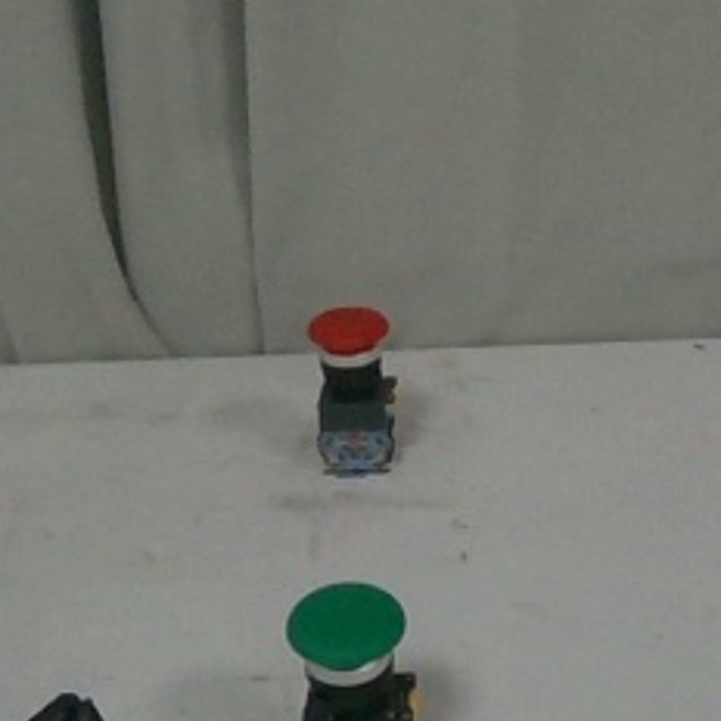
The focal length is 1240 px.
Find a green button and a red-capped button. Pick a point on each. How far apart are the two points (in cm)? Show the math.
Green button: at (346, 626), depth ≈ 39.3 cm
Red-capped button: at (346, 330), depth ≈ 57.4 cm
Offset across the image ≈ 10.8 cm
Depth offset = 57.4 - 39.3 = 18.1 cm
Straight-line distance = √(offset across the image² + depth offset²) = √(10.8² + 18.1²) = 21.1 cm
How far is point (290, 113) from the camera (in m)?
0.611
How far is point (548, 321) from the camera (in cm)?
70.1
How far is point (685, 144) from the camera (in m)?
0.633
